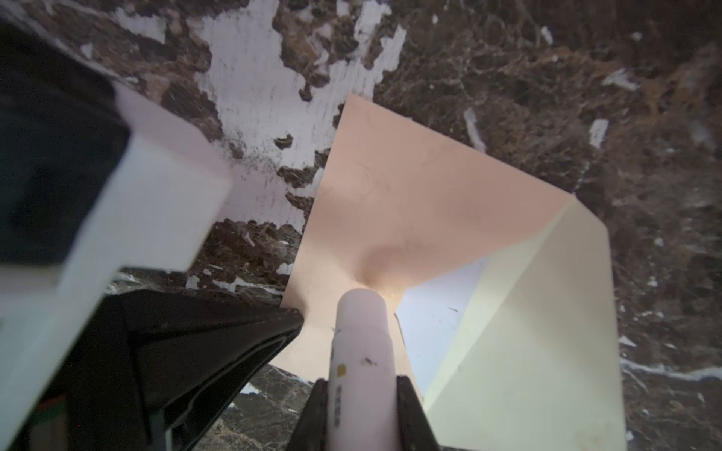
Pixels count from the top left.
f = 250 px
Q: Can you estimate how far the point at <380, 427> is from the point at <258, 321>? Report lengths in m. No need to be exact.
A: 0.07 m
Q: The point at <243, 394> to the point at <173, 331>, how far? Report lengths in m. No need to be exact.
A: 0.11 m
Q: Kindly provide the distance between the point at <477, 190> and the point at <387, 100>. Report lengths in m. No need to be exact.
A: 0.06 m
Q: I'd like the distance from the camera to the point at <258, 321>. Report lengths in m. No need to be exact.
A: 0.12 m
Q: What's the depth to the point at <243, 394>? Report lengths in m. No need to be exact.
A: 0.18 m
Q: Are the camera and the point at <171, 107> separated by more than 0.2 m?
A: no
